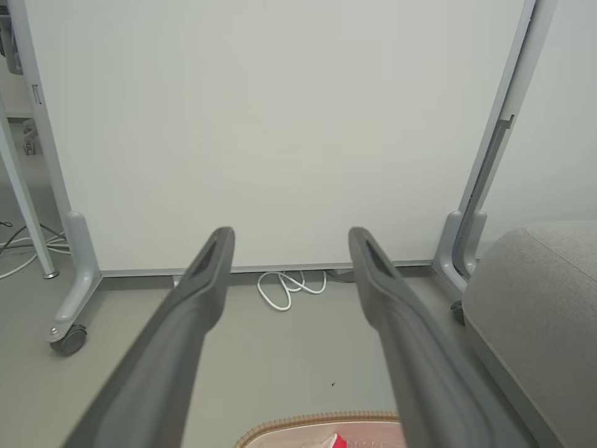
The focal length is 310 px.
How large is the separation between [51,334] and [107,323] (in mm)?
121

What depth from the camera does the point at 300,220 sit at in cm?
76.5

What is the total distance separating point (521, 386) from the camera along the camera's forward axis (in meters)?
0.491

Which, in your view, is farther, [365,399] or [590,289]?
[365,399]

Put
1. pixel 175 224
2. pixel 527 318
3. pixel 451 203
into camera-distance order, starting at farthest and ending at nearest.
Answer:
pixel 451 203 → pixel 175 224 → pixel 527 318

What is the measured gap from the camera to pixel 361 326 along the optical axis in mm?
752

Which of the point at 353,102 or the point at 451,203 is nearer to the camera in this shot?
the point at 353,102

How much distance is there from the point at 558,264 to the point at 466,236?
1.330 ft

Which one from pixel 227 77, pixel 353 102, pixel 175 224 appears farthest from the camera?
pixel 175 224

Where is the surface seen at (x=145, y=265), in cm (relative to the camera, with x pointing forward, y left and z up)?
(76.7, 38.5, -10.4)

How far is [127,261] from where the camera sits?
754 mm

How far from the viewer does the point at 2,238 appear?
3.157 ft

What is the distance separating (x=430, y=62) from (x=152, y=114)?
586 millimetres

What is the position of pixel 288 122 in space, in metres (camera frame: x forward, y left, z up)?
(0.643, 0.020, 0.218)

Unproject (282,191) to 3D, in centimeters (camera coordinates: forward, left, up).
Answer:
(72.0, 3.7, 7.7)

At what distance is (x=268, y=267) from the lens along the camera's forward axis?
32.33 inches

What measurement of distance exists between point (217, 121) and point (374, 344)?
0.609 m

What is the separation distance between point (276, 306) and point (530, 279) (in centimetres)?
54.7

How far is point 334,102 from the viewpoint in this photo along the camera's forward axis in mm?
636

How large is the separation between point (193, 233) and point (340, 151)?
40.2 cm

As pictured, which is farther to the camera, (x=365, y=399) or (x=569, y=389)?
(x=365, y=399)

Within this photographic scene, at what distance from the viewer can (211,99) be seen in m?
0.600

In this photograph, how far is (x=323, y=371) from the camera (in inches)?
25.21
